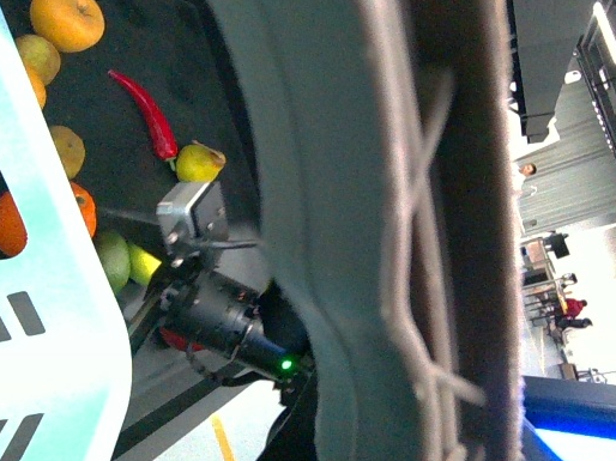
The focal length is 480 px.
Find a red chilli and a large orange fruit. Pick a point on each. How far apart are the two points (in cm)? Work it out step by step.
Red chilli: pixel (164, 143), depth ≈ 71.2 cm
Large orange fruit: pixel (66, 14), depth ≈ 56.8 cm
Gap across the image ≈ 15.0 cm
Depth gap = 71.2 - 56.8 = 14.4 cm
Distance = √(gap across the image² + depth gap²) = √(15.0² + 14.4²) = 20.8 cm
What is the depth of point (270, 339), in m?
0.375
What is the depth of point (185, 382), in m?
0.631
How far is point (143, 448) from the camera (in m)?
0.508
